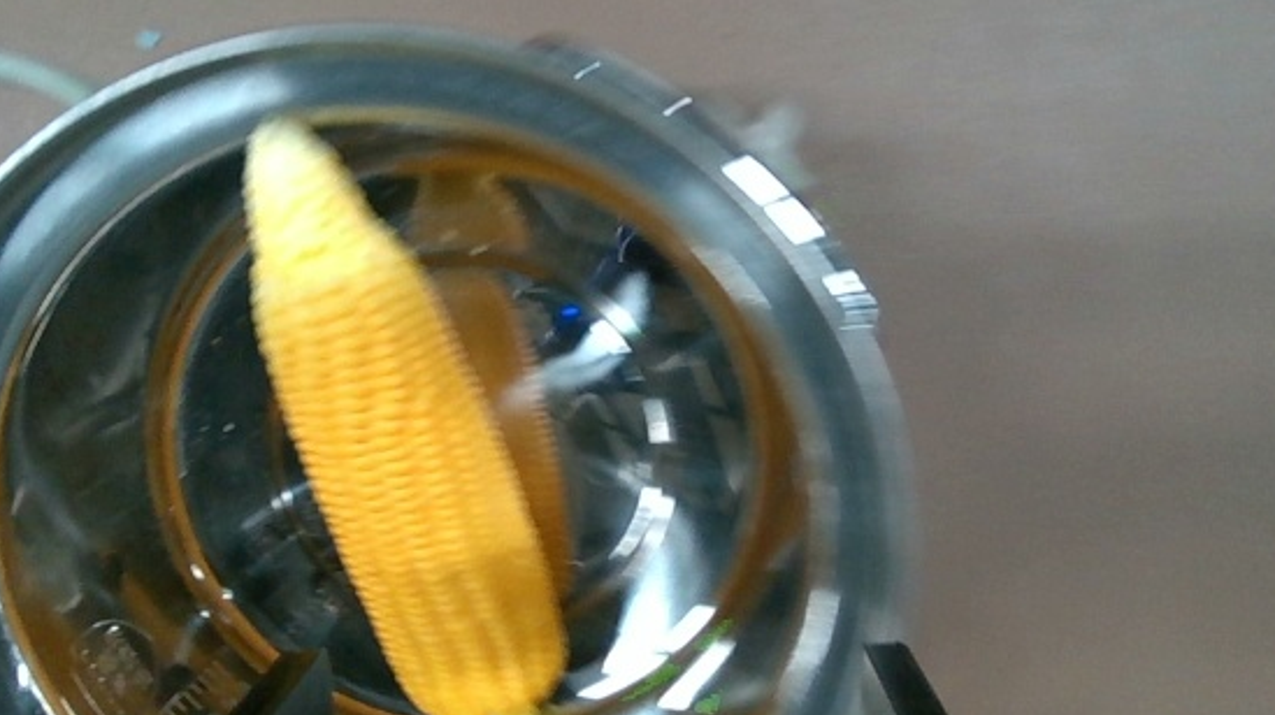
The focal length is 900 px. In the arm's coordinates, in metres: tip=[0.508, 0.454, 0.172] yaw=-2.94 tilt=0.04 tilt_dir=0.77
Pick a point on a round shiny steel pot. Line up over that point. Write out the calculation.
Round shiny steel pot: at (121, 544)
Where the gripper would land: (634, 481)
Gap right in the image ≈ -0.142 m
Gap up in the image ≈ -0.009 m
Image right, in the arm's axes = (cos(yaw), sin(yaw)) = (cos(-2.94), sin(-2.94)) = (-0.980, -0.200)
Image up, in the arm's axes = (-sin(yaw), cos(yaw)) = (0.200, -0.980)
Move = gap right × image right + gap up × image up = -0.142 × (-0.980, -0.200) + (-0.009) × (0.200, -0.980) = (0.137, 0.037) m
Goal = tip + move = (0.508, 0.454) + (0.137, 0.037) = (0.645, 0.491) m
Distance to move = √(0.137² + 0.037²) = 0.142 m
Lined up already (within 0.02 m)? 0.142 ≥ 0.02, so no
